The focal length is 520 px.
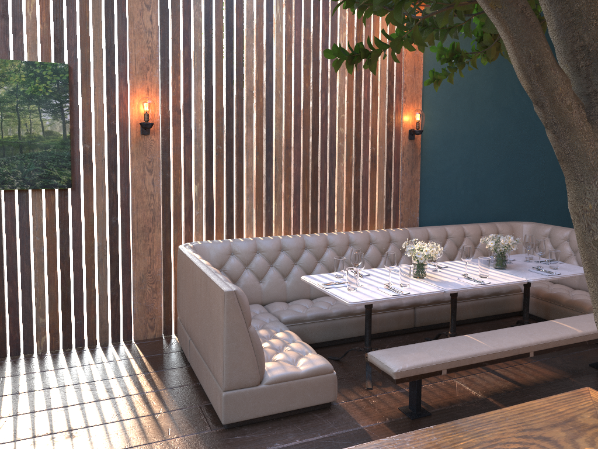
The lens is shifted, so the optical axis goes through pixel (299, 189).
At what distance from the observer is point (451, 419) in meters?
3.24

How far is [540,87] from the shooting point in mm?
365

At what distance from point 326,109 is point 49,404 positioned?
133 inches

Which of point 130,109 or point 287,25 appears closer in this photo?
point 130,109

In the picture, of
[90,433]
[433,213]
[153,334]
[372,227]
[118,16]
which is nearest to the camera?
[90,433]

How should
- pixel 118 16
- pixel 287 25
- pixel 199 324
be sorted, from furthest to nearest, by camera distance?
pixel 287 25 → pixel 118 16 → pixel 199 324

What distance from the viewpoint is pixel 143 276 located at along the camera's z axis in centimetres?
451

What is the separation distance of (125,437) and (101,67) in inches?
111

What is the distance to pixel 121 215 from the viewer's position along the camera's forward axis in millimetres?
4405

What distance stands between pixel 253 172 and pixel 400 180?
166 centimetres

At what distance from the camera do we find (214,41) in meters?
4.63

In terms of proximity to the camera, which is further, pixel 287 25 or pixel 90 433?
pixel 287 25

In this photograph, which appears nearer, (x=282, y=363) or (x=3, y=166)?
(x=282, y=363)

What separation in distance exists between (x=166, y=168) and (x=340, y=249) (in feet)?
5.94

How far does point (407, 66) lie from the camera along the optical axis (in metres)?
5.44

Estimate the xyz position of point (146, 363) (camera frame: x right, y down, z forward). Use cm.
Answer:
(-119, 136, 404)

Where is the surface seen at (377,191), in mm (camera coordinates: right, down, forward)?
(824, 19, 5422)

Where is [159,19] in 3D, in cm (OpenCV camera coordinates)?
(-119, -146, 442)

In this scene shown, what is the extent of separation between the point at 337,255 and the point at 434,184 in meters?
1.53

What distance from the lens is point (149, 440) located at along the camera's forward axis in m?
2.98

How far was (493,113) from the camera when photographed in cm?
601

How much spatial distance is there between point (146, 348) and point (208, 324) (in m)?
1.32

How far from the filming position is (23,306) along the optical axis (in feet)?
13.6
